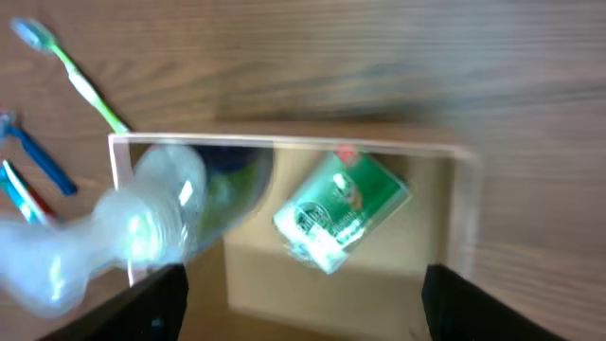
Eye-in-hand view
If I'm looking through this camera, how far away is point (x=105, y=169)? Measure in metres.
0.325 metres.
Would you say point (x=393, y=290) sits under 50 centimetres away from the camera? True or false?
True.
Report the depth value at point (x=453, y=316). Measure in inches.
3.0 inches.
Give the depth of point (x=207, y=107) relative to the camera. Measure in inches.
10.6 inches.
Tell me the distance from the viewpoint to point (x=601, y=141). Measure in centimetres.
18.4 centimetres.
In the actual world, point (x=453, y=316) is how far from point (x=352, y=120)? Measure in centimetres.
17.0 centimetres.
